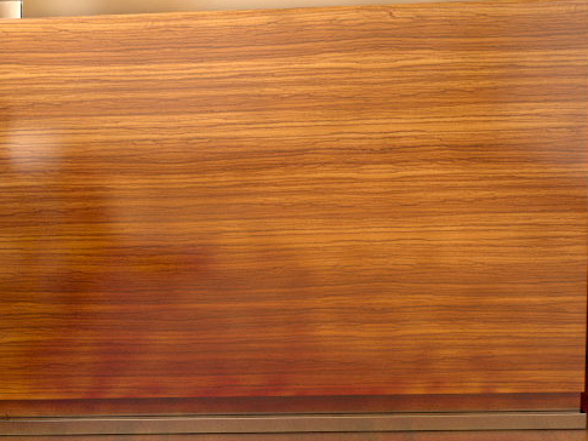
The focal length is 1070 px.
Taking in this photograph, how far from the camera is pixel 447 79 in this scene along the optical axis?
2.18m

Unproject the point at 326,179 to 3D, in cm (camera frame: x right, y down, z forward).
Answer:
(7, -8, 221)

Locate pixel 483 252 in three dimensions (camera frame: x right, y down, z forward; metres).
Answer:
(0.38, 0.07, 2.25)

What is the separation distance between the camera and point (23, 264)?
2.22 metres

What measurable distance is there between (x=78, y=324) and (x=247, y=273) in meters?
0.38

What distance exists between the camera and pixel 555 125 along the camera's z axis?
7.23ft

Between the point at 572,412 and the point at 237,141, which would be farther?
the point at 572,412

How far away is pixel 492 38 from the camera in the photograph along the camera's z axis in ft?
7.11

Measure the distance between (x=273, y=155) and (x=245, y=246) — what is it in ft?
0.65

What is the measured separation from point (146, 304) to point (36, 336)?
25 centimetres

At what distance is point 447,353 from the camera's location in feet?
7.49

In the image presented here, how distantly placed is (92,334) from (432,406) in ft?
2.43

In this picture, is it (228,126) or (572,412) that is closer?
(228,126)

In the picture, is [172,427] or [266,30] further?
[172,427]

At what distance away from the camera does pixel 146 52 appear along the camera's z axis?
215 cm

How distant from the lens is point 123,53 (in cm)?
215

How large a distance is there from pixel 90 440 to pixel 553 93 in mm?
1198

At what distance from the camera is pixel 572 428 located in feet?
7.66

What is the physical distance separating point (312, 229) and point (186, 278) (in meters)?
0.28

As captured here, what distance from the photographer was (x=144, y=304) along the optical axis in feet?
7.36

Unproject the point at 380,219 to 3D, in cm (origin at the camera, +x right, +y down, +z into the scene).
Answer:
(17, 0, 223)
